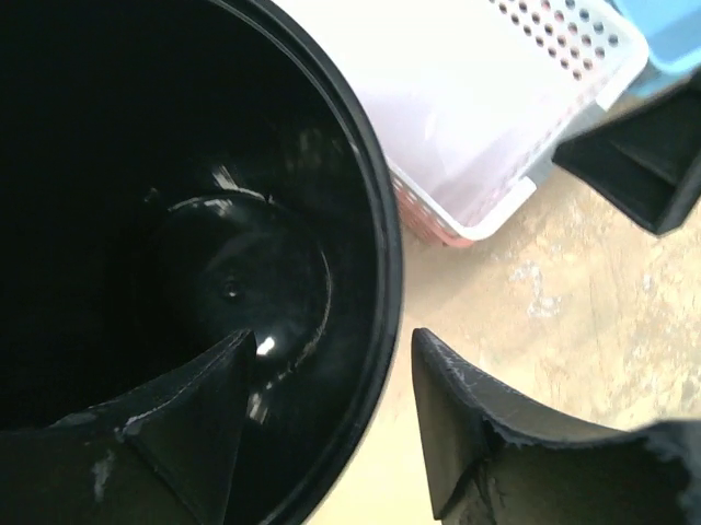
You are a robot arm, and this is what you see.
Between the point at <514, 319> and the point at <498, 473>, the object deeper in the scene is the point at <514, 319>.
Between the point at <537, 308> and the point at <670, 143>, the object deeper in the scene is the point at <537, 308>.
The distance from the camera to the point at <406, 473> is 40 centimetres.
